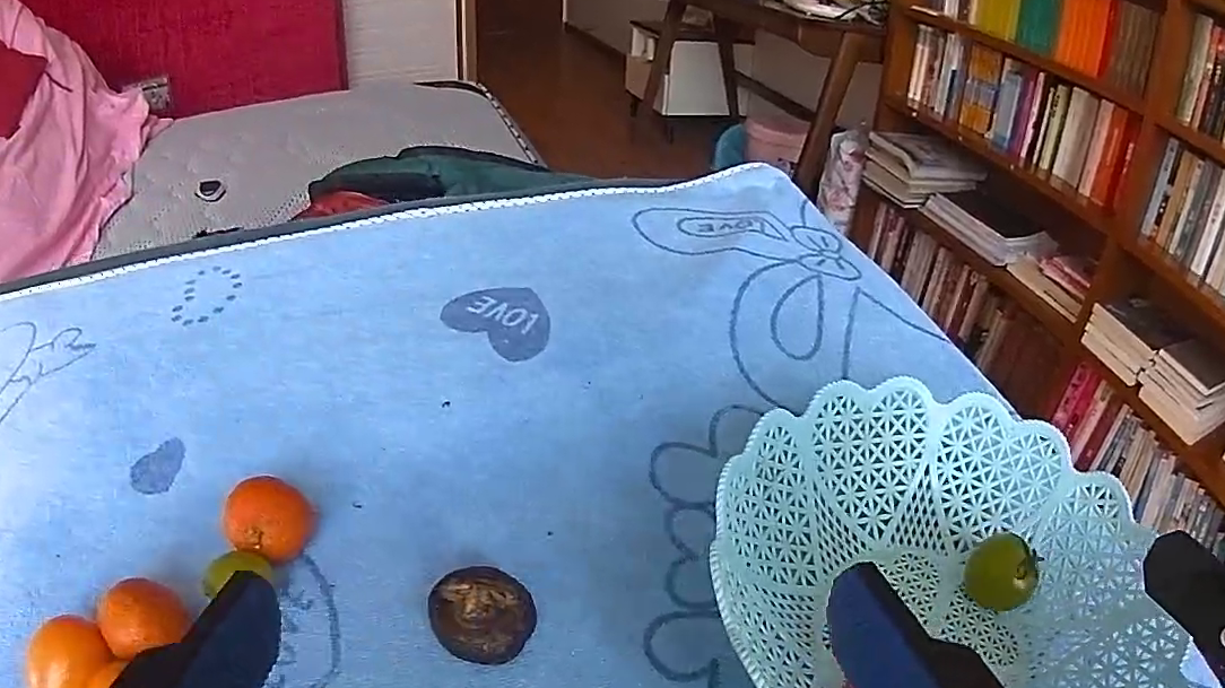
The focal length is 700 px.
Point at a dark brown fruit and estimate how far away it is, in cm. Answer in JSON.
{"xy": [481, 617], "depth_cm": 24.8}
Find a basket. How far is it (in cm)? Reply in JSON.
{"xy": [896, 479], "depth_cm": 29.7}
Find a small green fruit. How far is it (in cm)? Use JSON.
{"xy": [1002, 566], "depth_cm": 24.5}
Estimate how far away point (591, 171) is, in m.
2.552
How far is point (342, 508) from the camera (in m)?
0.309
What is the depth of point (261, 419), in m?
0.349
